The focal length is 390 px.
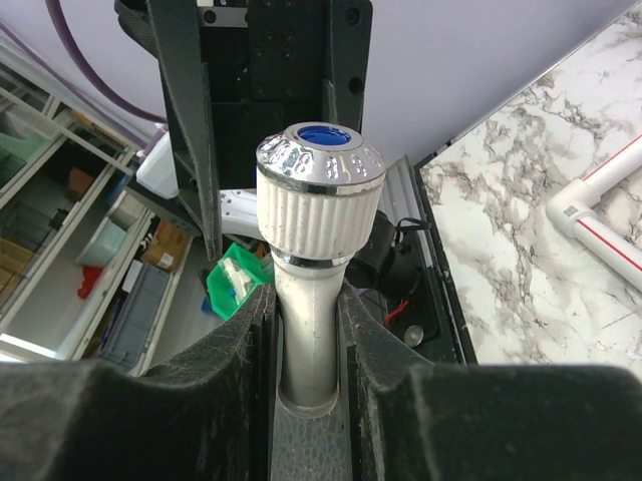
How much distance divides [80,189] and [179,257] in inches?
26.97

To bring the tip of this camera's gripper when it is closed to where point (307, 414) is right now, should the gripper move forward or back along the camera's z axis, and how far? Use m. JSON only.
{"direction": "back", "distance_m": 0.022}

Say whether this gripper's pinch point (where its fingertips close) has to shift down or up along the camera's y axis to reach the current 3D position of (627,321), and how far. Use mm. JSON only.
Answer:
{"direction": "down", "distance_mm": 49}

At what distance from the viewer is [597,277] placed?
14.83 inches

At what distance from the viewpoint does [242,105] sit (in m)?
0.20

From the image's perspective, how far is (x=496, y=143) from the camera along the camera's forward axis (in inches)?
22.94

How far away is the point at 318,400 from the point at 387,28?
1.997 feet

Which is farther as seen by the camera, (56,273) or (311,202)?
(56,273)

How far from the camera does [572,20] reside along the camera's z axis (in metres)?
0.58

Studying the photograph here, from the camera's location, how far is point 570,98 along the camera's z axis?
519 millimetres

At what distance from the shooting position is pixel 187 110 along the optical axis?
167 mm

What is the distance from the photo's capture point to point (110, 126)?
677mm

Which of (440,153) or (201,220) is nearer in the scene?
(201,220)

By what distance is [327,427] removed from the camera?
54.0 centimetres

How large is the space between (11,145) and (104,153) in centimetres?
45.0

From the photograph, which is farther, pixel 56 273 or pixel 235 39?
pixel 56 273

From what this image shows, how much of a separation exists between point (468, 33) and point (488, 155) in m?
0.19

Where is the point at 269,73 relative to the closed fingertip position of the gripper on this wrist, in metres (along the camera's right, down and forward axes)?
(-0.021, -0.102, 0.041)

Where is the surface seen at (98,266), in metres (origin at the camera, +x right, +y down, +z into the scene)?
(-1.329, 0.134, 2.300)

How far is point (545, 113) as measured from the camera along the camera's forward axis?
53.9 cm

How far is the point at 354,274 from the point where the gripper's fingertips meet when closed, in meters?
0.35

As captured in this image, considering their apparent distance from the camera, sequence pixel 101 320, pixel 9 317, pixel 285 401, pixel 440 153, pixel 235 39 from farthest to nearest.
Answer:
1. pixel 101 320
2. pixel 9 317
3. pixel 440 153
4. pixel 235 39
5. pixel 285 401

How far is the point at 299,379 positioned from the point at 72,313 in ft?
7.91

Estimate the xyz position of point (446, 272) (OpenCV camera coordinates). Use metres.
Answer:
(0.167, 0.039, 0.533)

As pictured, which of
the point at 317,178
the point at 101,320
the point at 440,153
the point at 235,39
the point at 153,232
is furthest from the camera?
the point at 153,232

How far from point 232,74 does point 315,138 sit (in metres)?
0.10

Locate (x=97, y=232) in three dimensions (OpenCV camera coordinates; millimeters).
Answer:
(-1298, -60, 2236)
